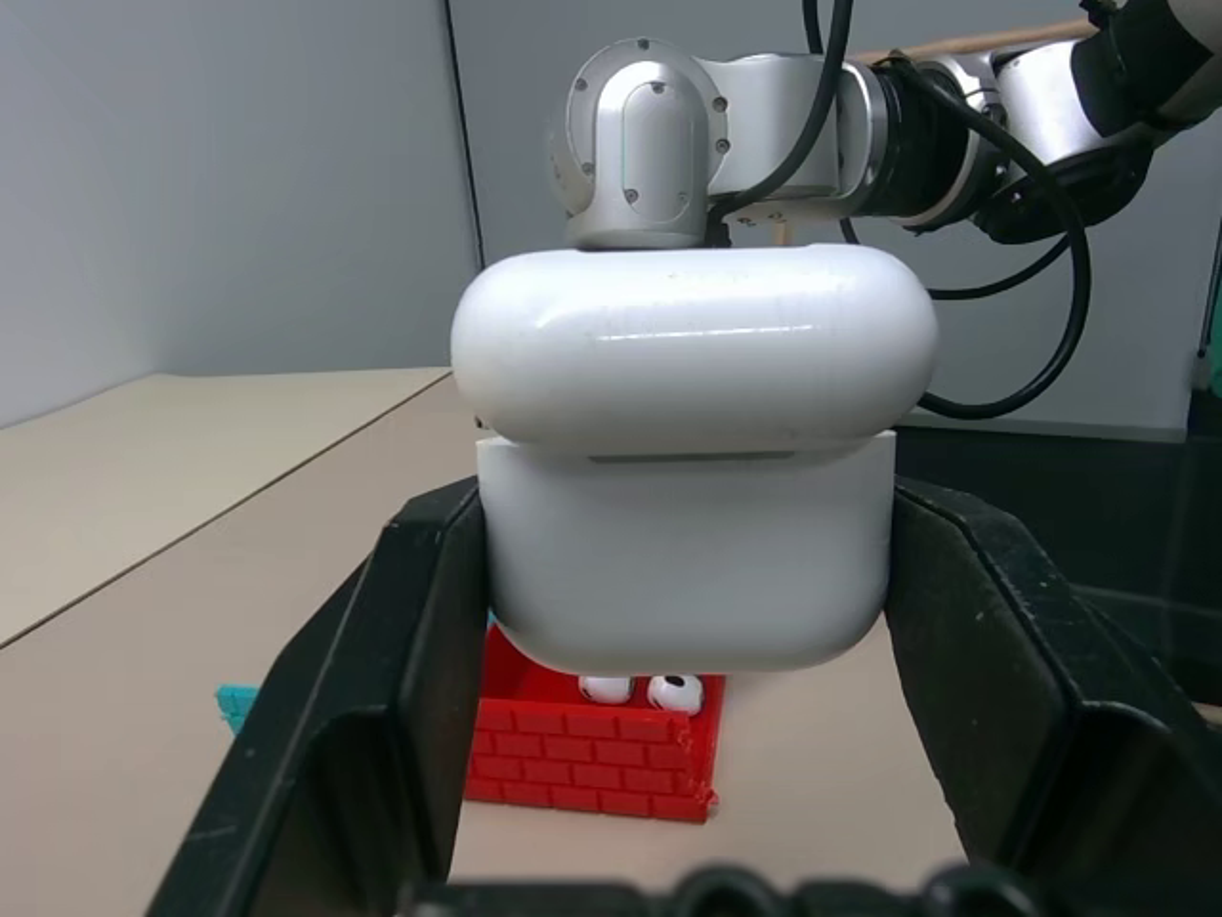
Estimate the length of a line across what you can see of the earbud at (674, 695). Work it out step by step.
True span ≈ 1.7 cm
Opposite edges: (648, 695), (703, 695)
Span in the image = 703 - 648 = 55 px
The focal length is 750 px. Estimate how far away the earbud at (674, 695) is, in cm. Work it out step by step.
Distance from the camera = focal length * true span / span in the image = 750 * 1.7 / 55 = 23.2 cm
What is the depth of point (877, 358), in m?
0.07
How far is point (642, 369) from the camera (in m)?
0.07
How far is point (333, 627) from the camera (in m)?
0.07
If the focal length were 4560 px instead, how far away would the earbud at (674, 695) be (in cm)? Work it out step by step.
Distance from the camera = focal length * true span / span in the image = 4560 * 1.7 / 55 = 140.9 cm
